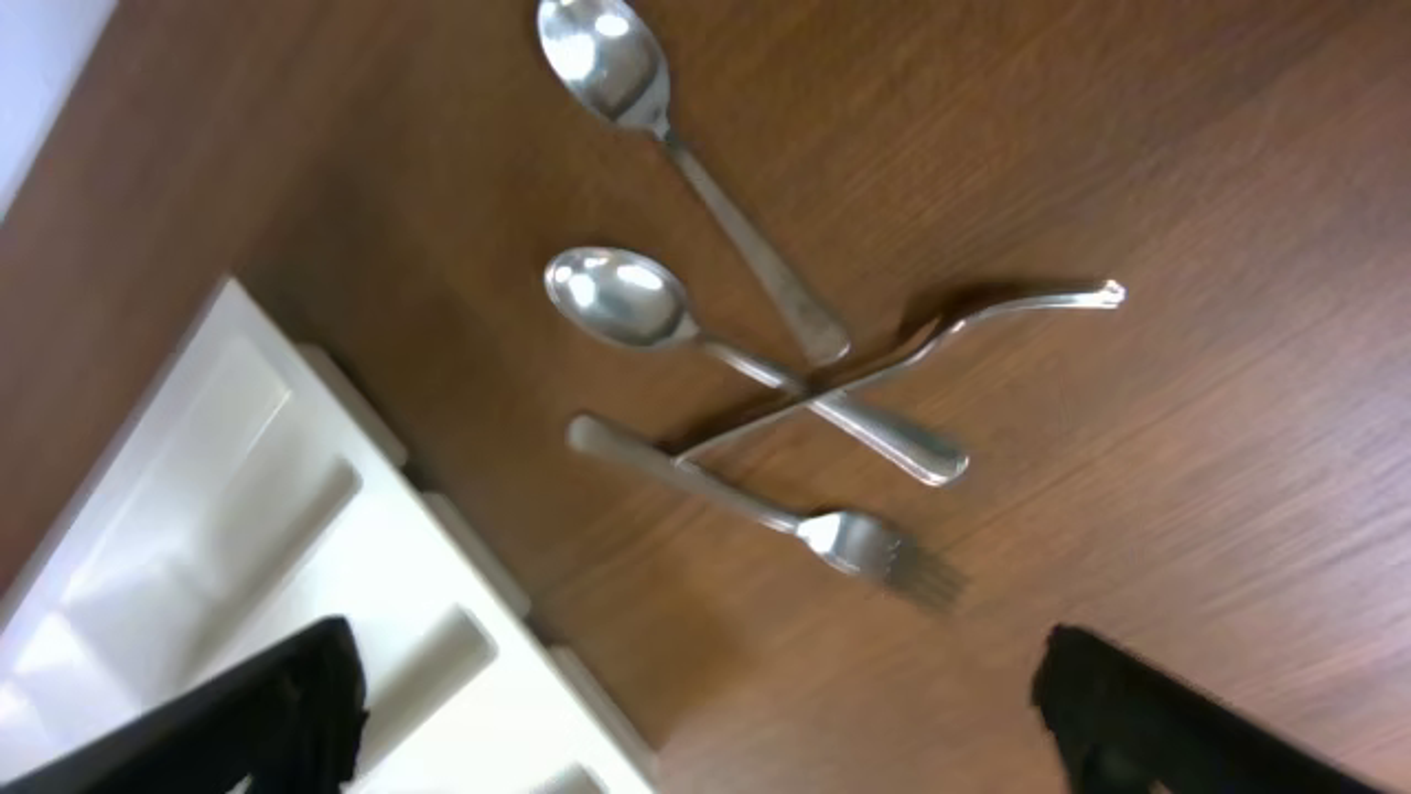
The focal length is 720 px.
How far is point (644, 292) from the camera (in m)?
0.319
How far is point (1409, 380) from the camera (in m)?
0.243
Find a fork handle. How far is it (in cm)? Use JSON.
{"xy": [600, 440], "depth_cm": 34.6}
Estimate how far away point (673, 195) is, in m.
0.313
